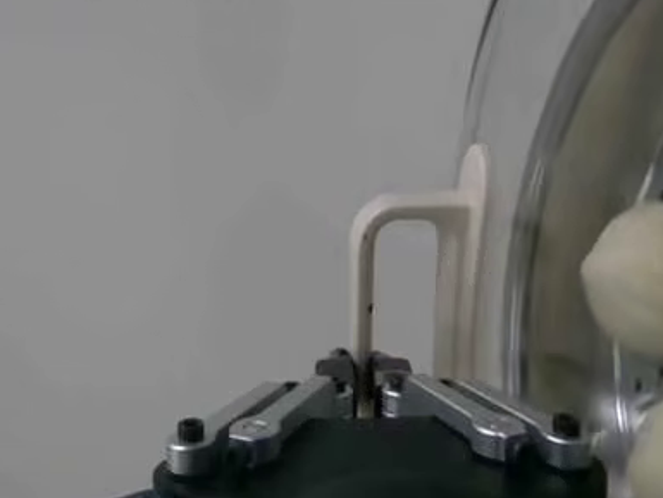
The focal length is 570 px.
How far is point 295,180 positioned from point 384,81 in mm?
128

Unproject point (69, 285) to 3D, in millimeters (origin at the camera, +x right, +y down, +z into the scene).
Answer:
(-272, 37, 587)

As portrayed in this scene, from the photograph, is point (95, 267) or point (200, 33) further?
point (95, 267)

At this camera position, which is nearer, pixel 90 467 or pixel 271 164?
pixel 271 164

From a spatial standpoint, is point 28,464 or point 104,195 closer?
point 104,195

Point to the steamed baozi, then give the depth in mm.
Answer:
(653, 276), 282 mm

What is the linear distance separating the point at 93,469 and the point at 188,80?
435 millimetres

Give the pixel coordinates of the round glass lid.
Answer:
[550, 169]

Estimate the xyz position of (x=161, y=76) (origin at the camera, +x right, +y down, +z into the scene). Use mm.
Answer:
(-165, -167, 543)

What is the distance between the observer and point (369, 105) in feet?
1.798

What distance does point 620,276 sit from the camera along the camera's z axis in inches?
11.41

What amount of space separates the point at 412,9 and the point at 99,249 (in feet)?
1.280

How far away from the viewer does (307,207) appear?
56.9cm

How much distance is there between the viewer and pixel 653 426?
0.918 ft

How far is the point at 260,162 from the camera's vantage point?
0.558 metres

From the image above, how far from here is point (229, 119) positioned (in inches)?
21.64

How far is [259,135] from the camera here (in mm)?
552

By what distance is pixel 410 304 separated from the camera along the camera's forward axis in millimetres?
588

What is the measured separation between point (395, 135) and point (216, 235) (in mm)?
204
